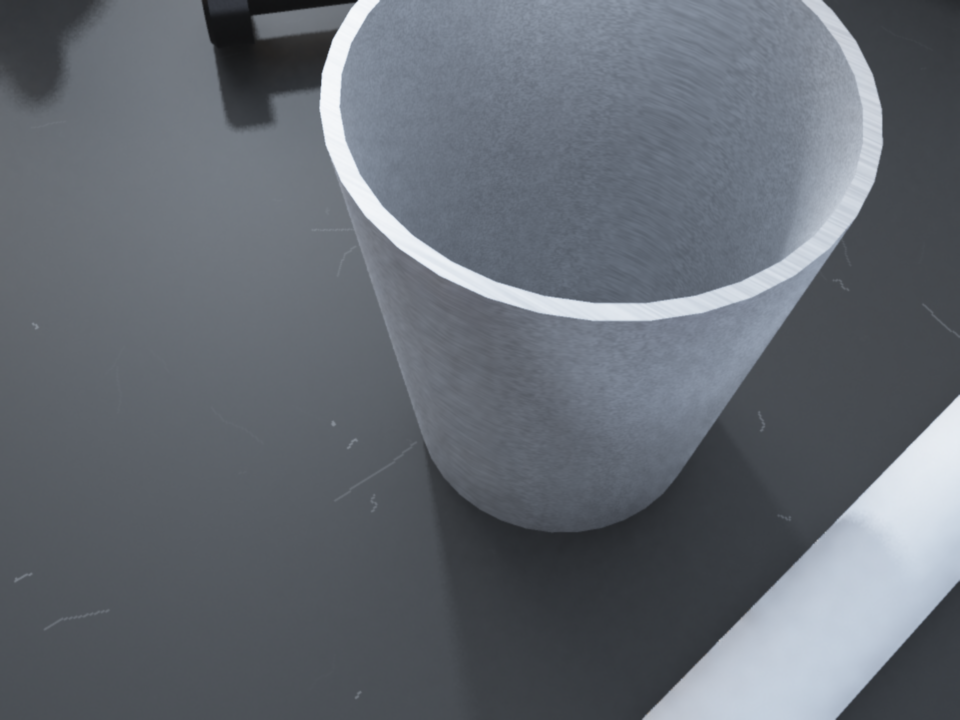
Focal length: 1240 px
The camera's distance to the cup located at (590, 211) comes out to 10.8 inches.
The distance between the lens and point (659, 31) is 9.3 inches.
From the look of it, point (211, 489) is 10.7 inches from the camera.
